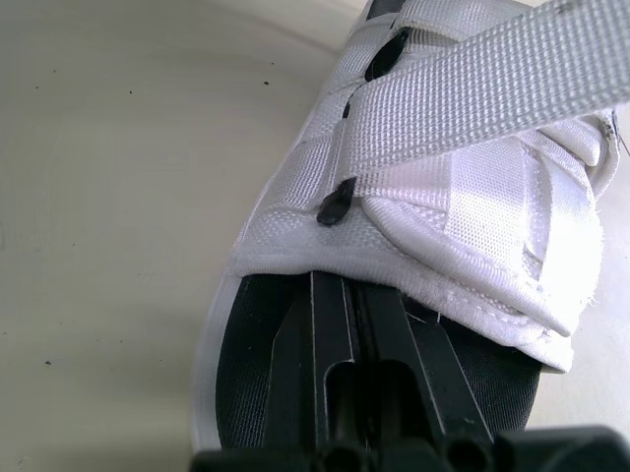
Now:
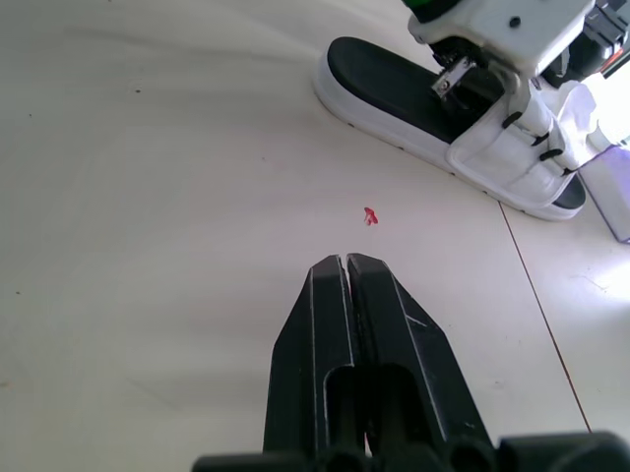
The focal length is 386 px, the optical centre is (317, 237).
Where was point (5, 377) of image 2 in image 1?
out of view
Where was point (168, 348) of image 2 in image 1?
out of view
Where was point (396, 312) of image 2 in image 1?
on the gripper
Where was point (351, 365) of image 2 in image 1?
on the gripper
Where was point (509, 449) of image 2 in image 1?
on the gripper
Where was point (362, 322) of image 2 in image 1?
on the gripper
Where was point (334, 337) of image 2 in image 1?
on the gripper
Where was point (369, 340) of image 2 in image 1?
on the gripper
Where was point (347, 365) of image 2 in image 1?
on the gripper
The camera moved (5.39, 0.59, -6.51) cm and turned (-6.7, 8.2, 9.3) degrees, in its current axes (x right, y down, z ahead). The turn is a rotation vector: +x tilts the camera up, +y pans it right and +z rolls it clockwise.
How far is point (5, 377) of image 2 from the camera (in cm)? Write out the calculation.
Same point in image 1: out of view, so can't triangulate
Estimated depth ~ 12.1 cm
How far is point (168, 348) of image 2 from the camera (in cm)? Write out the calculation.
Same point in image 1: out of view, so can't triangulate
Estimated depth ~ 14.0 cm
